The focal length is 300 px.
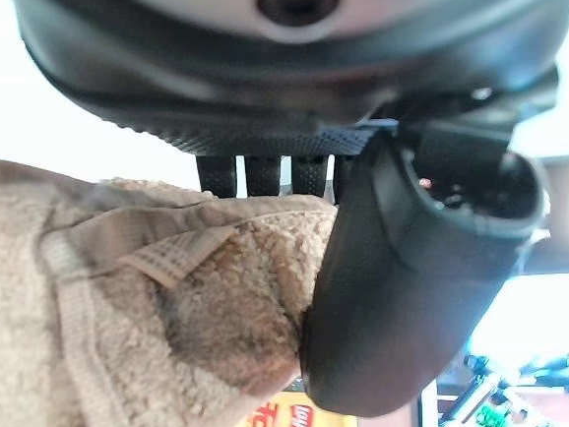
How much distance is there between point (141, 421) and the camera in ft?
0.235

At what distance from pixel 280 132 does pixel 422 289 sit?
4.3 centimetres

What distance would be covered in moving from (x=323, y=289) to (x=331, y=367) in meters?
0.021

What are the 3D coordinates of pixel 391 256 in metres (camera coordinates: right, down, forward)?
(0.019, 0.008, 0.052)

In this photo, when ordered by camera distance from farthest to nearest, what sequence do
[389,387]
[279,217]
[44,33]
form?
1. [279,217]
2. [389,387]
3. [44,33]

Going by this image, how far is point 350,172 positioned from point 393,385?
0.052 metres

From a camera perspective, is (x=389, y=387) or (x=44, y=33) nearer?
(x=44, y=33)

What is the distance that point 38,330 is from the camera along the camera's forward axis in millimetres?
75

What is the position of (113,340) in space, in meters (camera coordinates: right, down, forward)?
(-0.046, 0.035, 0.080)

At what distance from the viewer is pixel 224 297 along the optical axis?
82mm

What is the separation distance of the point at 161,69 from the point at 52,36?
16 millimetres

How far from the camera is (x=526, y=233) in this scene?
1.83 inches

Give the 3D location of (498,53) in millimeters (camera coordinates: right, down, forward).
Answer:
(33, -24, 46)

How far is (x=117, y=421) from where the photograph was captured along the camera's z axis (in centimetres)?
7.0

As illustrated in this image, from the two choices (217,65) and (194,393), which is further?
(194,393)

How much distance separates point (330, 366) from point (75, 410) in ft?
0.206

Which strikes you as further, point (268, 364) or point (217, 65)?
point (268, 364)

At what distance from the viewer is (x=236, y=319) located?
81 mm

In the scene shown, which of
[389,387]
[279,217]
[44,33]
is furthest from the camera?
[279,217]

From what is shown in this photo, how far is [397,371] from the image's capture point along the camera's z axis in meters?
0.066

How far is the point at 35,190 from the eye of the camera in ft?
0.315

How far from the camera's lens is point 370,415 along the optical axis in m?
0.078
